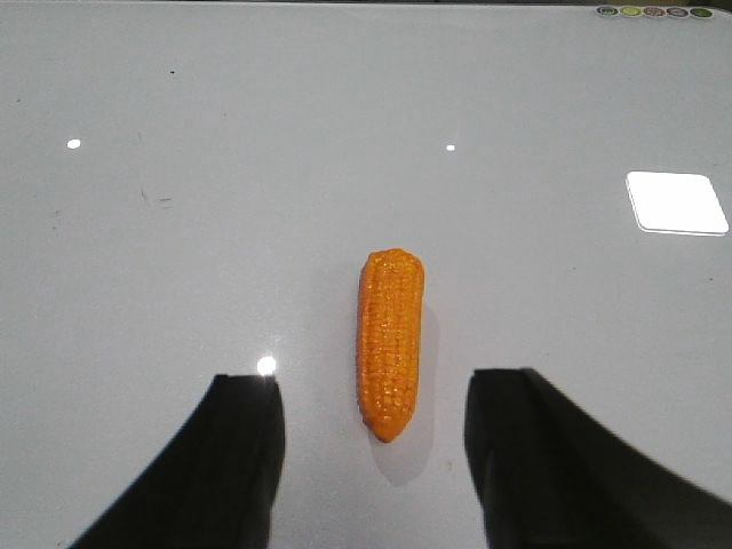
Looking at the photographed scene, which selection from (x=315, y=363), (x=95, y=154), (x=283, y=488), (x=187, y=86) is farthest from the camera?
(x=187, y=86)

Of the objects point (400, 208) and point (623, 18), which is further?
point (623, 18)

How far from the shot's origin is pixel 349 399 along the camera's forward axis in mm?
369

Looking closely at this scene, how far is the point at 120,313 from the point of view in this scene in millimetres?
417

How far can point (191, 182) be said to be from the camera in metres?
0.516

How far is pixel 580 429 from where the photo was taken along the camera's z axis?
0.089 metres

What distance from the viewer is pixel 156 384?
14.86 inches

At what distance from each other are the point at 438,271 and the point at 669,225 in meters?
0.194

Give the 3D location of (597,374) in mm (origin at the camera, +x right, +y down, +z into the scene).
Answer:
(155, 75, 373)

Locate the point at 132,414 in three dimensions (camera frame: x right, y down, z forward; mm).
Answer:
(-148, 98, 364)

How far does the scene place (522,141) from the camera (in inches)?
21.24

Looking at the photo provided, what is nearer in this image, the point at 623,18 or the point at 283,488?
the point at 283,488

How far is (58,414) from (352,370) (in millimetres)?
191

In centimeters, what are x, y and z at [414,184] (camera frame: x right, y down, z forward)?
(4.7, -6.9, 50.4)

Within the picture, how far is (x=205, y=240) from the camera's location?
46.5 centimetres

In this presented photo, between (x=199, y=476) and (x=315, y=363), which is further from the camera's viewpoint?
(x=315, y=363)

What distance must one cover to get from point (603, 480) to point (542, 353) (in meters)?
0.323

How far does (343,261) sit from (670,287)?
0.245 meters

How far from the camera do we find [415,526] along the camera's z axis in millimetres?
315

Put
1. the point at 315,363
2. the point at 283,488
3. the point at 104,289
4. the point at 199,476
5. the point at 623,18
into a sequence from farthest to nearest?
the point at 623,18
the point at 104,289
the point at 315,363
the point at 283,488
the point at 199,476

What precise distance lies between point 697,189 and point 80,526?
0.521 metres

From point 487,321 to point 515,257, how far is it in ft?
0.221

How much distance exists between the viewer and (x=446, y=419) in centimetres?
35.7
